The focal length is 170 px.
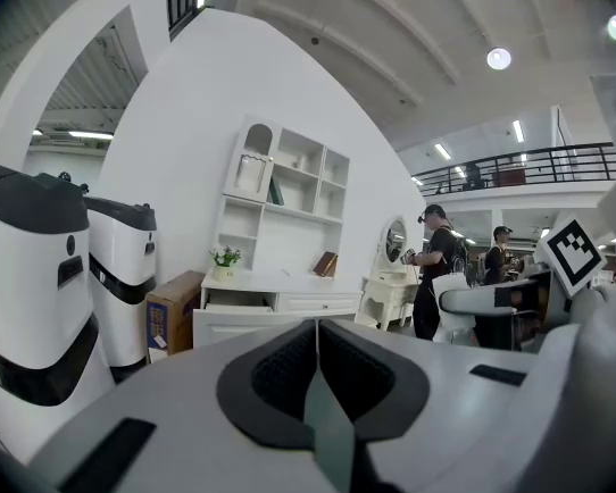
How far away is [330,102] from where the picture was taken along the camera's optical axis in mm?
1595

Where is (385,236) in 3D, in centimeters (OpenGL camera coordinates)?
(97.6, 11.6, -202.8)

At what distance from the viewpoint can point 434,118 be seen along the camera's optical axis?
3.690m

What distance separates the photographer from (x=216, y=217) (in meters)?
1.250

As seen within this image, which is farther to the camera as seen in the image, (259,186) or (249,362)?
(259,186)

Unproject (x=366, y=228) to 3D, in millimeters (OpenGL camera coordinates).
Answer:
(681, 203, -1921)

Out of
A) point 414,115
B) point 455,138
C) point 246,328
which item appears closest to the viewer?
point 246,328

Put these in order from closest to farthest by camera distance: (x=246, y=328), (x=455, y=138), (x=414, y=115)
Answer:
(x=246, y=328) < (x=455, y=138) < (x=414, y=115)

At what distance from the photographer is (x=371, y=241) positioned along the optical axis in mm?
1974

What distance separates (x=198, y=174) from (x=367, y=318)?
1993 millimetres

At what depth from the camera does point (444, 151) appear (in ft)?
13.669

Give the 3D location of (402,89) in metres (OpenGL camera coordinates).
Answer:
(2.854, 4.818, -3.613)

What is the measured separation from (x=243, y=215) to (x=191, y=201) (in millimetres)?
424

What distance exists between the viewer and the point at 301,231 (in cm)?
157.7

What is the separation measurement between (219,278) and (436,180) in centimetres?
607.8

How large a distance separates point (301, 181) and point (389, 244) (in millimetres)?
1408

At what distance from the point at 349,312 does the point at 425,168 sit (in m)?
5.964

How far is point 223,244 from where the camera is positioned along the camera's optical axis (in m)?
1.300

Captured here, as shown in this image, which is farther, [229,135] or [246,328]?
[229,135]

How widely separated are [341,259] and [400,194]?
53.79 inches

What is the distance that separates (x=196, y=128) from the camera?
3.597ft

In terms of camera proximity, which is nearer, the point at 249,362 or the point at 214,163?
the point at 249,362

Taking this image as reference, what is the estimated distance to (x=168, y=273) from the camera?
112.2cm
